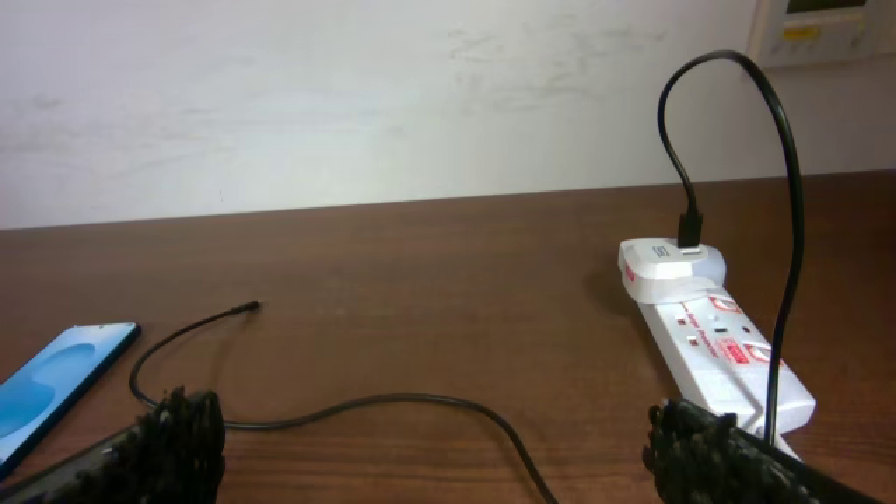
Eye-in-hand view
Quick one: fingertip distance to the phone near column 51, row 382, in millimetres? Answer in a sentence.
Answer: The phone near column 51, row 382 is located 416 millimetres from the end effector's fingertips.
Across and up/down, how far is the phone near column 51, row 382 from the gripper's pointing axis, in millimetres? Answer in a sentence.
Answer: The sideways and vertical offset from the gripper's axis to the phone near column 51, row 382 is 315 millimetres to the left and 174 millimetres down.
